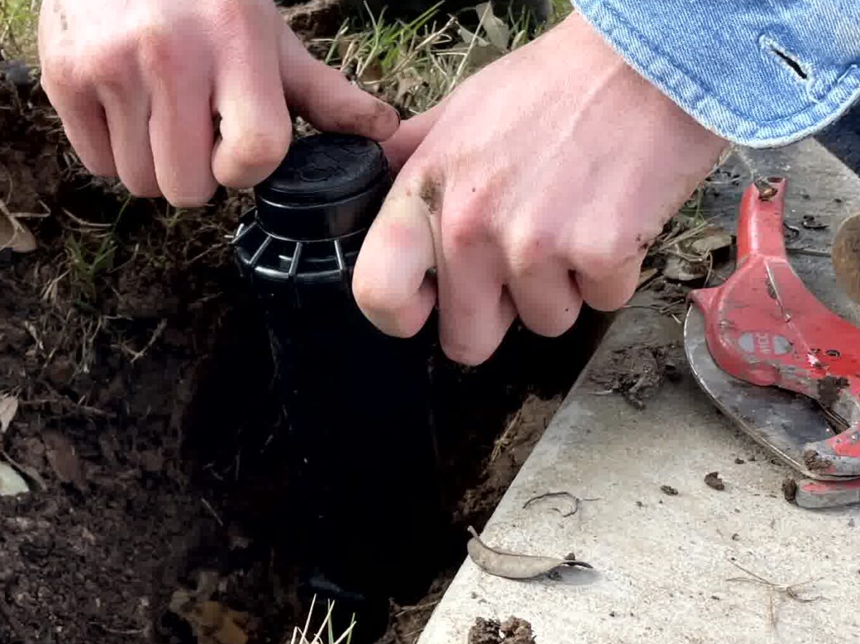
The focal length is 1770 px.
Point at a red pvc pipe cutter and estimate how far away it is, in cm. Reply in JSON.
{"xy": [832, 370], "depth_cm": 64.0}
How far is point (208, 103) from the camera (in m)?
0.61
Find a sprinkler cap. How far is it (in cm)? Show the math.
Location: (324, 189)
Opposite edges: (258, 219), (385, 161)
Size in pixels = √((385 − 258)² + (219 − 161)²) = 140 px
Physical size ≈ 4.7 cm
Depth = focal length × physical size / size in pixels = 1770 × 4.7 / 140 = 59.4 cm
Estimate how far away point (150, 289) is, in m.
0.75
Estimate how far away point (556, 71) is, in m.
0.56
